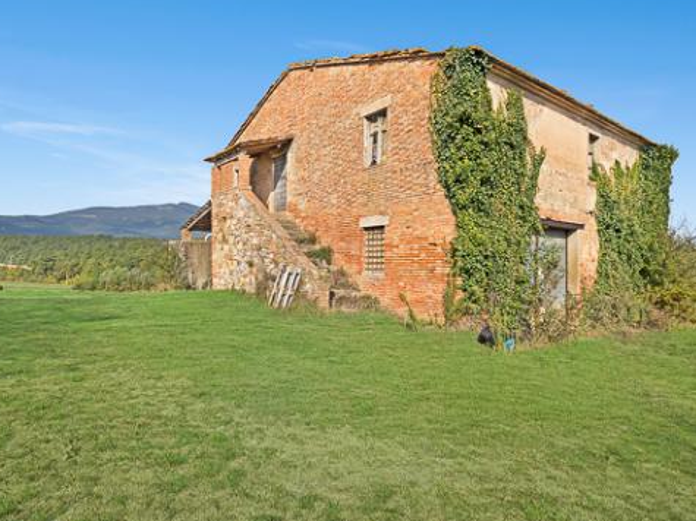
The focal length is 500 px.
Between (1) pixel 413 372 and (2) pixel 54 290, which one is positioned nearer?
(1) pixel 413 372

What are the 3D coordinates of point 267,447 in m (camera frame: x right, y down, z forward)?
(-0.71, 1.64, 4.29)

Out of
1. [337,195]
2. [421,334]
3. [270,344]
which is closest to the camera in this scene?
[270,344]

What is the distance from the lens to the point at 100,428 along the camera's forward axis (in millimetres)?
4410

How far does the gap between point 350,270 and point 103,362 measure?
779 cm

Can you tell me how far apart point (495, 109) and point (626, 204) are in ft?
23.8

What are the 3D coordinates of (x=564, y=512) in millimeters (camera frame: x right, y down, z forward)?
(1499, 1762, 3567)

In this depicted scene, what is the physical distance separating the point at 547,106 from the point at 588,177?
290 centimetres

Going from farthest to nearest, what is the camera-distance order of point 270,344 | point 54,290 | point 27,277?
point 27,277 > point 54,290 > point 270,344

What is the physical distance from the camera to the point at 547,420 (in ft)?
18.5

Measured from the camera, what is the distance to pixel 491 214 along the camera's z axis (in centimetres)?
1108

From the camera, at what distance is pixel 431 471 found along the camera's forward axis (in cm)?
404

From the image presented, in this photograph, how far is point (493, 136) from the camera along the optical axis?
11.3 metres

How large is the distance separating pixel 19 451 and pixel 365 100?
11.8 metres

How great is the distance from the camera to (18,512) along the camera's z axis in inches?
115

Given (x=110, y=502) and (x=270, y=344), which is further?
(x=270, y=344)

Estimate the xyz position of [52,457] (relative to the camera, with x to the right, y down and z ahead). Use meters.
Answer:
(-2.35, 1.56, 3.72)

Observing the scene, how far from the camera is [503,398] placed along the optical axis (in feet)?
20.9

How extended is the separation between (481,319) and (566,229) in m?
5.20

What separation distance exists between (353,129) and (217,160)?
788 centimetres

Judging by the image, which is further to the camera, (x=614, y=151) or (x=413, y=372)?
(x=614, y=151)

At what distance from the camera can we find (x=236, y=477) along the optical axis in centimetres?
365

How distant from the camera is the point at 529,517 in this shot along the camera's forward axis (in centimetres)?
345
